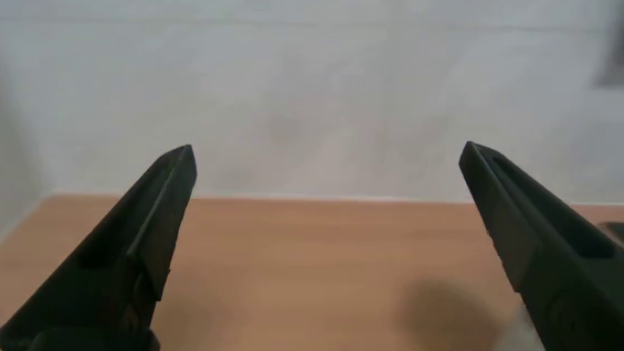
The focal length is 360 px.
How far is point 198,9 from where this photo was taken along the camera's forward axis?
63.6 cm

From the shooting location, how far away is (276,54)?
68.3 centimetres

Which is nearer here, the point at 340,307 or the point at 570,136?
the point at 340,307

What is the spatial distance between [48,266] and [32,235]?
113 millimetres

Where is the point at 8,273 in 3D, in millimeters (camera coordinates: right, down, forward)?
(-547, 176, 619)

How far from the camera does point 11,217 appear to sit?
2.392 feet

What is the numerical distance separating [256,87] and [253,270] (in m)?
0.36

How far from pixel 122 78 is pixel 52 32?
14.2 centimetres

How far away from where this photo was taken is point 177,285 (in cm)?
61.7

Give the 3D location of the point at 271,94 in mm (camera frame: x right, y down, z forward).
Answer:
(-83, -166, 723)

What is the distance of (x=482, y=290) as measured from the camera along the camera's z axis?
65.0 cm

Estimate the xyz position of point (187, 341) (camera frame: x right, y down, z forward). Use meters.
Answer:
(-0.189, 0.252, 0.533)

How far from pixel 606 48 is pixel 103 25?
3.208ft

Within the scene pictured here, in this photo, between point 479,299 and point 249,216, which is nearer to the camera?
point 479,299

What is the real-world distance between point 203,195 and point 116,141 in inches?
8.86

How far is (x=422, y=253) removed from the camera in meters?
0.72

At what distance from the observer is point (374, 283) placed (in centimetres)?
64.9

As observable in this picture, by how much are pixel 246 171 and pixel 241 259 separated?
224 mm

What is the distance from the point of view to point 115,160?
796 millimetres

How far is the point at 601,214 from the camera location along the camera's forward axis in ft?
2.86
